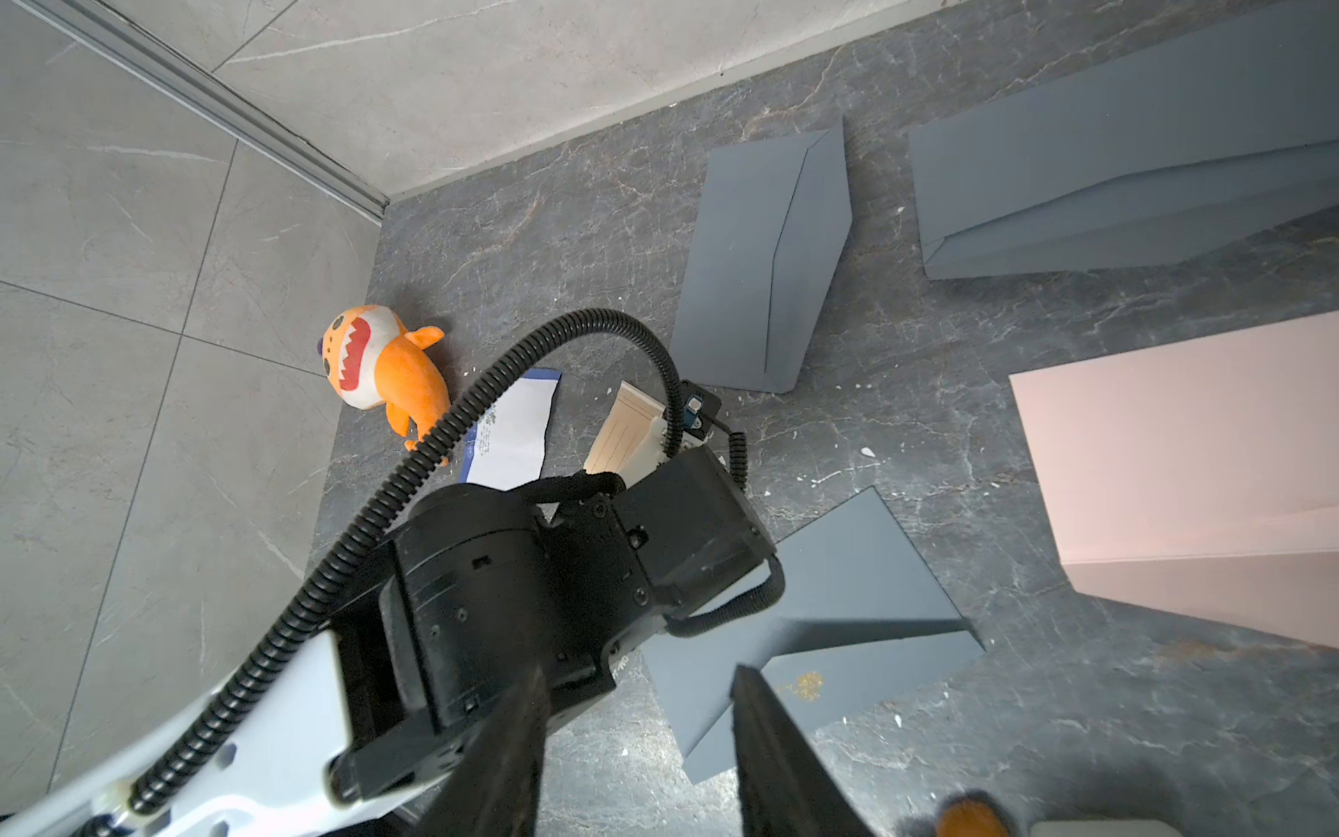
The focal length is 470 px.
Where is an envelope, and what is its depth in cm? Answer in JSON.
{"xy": [862, 635], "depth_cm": 31.6}
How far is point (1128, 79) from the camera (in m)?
0.304
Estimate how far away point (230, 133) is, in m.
0.625
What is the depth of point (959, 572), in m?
0.298
